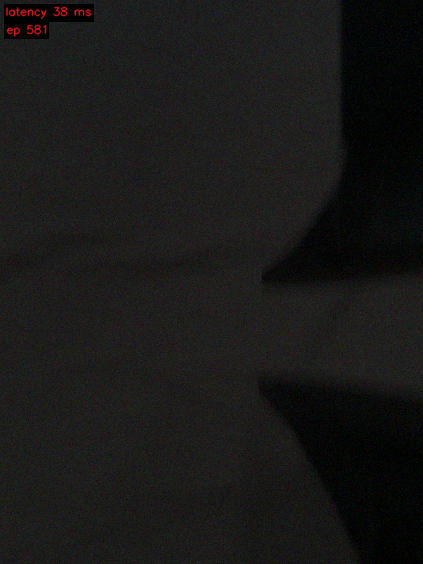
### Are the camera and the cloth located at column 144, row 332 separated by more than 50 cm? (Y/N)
N

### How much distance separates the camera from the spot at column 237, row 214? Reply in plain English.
26.7 cm from the camera.

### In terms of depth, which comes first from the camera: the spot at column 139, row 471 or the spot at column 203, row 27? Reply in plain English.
It looks like the spot at column 139, row 471 is nearer.

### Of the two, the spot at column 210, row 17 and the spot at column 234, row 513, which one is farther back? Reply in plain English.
That's the spot at column 210, row 17.

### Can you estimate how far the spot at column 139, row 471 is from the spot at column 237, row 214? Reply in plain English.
Looks like 14.8 cm.

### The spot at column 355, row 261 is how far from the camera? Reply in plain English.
About 7.9 cm.

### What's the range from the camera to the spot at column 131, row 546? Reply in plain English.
I'd say 17.1 cm.

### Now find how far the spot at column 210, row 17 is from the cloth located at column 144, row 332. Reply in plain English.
Approximately 27.5 cm.

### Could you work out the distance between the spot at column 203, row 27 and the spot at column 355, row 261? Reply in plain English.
~34.1 cm

